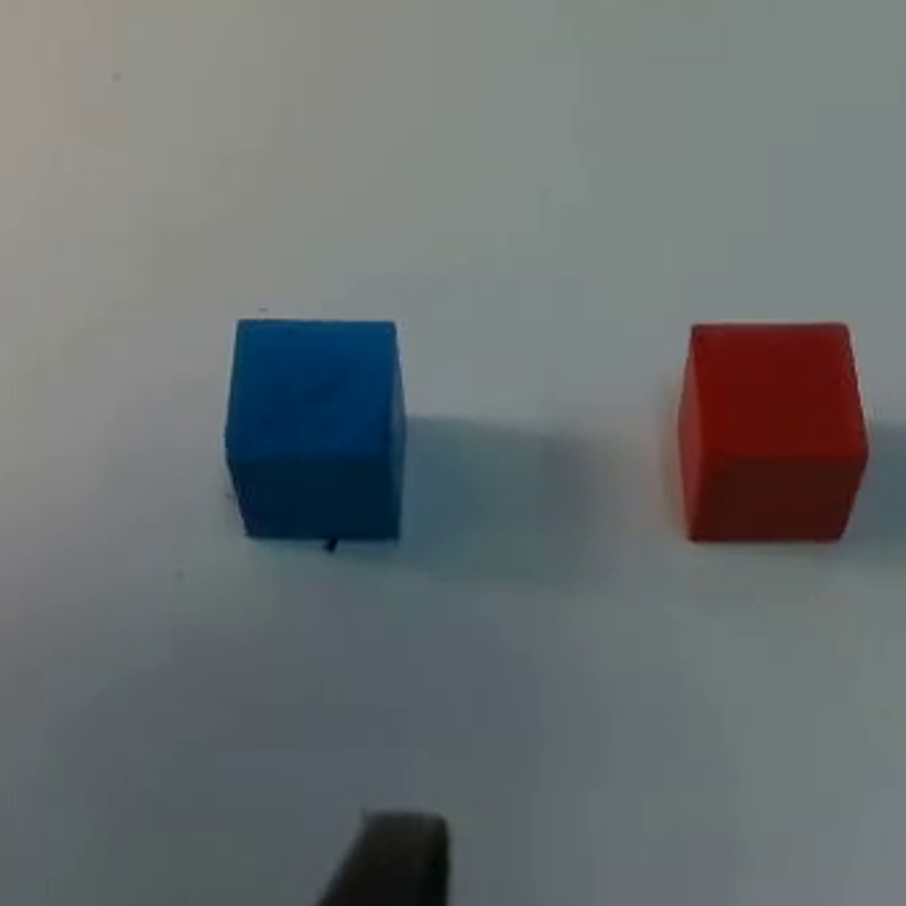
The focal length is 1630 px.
The width across the blue cube located at (314, 435) works out to 2.1 inches.
Going straight from the plain red cube located at (773, 422) to the blue cube located at (314, 435) covers 5.4 inches.
